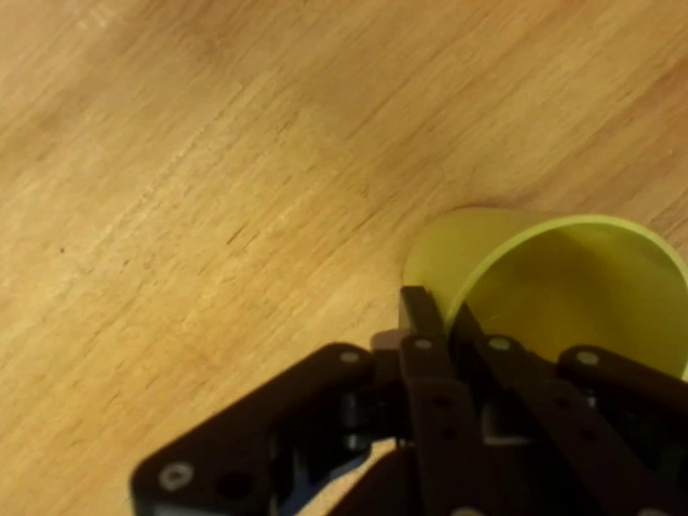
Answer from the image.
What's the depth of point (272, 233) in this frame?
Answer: 21.9 cm.
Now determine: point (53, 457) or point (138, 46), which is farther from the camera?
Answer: Point (53, 457).
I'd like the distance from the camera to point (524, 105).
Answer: 21.2 cm.
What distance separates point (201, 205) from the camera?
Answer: 21.4 cm.
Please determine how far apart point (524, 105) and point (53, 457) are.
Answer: 25.9 cm.
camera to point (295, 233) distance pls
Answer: 22.0 cm.
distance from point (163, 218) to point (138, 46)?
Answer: 6.5 cm.
